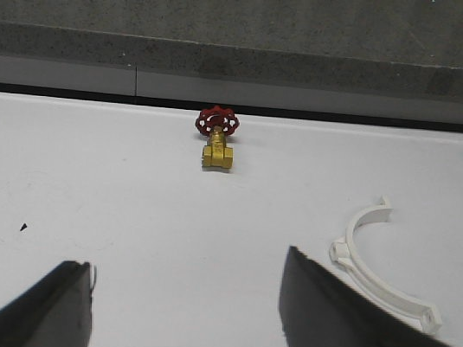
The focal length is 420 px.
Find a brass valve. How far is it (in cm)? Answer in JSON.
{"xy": [217, 123], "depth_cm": 50.9}
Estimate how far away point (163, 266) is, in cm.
38.5
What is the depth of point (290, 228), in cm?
43.5
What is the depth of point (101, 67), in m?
0.540
